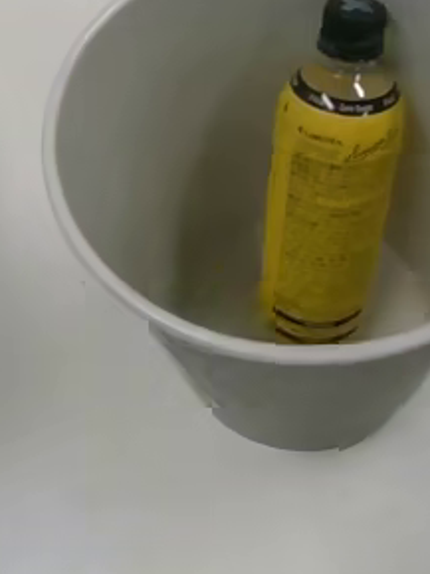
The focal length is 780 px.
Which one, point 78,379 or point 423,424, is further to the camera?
point 78,379

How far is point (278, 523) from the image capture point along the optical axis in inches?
18.24

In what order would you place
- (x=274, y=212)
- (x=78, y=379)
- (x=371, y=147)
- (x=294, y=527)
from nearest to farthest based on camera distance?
(x=371, y=147), (x=274, y=212), (x=294, y=527), (x=78, y=379)

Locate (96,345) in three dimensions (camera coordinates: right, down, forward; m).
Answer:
(-0.078, 0.036, 0.517)

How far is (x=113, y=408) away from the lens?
0.50 metres

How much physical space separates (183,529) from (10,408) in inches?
5.18

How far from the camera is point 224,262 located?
1.705ft

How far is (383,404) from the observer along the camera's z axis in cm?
37.5

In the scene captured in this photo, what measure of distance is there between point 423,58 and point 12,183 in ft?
1.07

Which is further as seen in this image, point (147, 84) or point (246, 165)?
point (246, 165)

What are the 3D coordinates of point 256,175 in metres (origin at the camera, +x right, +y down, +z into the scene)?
(0.026, -0.071, 0.489)

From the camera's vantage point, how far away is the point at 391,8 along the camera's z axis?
0.36m

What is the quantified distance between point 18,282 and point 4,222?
0.05 metres

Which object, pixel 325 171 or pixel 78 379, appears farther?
pixel 78 379

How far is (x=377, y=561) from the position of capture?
45.1 cm

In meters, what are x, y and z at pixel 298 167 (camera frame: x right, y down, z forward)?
(0.041, -0.060, 0.388)

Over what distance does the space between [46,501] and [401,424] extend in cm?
21.3

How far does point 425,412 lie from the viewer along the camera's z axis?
479mm

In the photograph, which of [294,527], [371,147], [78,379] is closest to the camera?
[371,147]

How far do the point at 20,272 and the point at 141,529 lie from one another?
19.1 centimetres

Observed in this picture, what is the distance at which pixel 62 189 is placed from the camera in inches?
11.70

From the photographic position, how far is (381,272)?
513 millimetres

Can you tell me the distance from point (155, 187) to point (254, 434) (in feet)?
0.49
